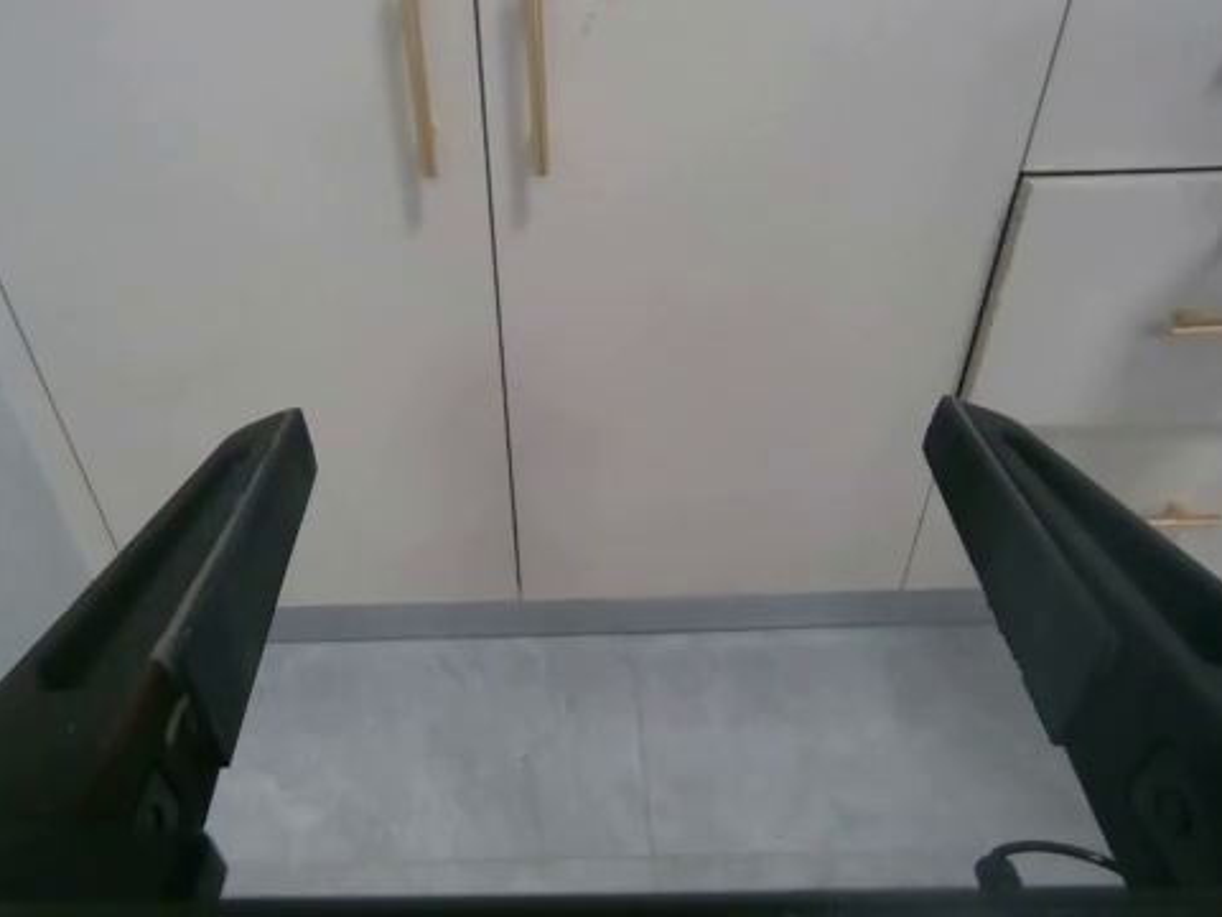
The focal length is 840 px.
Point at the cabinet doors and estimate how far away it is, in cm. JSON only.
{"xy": [512, 304], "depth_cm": 69.7}
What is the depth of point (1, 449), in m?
0.74
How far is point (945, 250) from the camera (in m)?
0.67
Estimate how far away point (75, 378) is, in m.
0.73
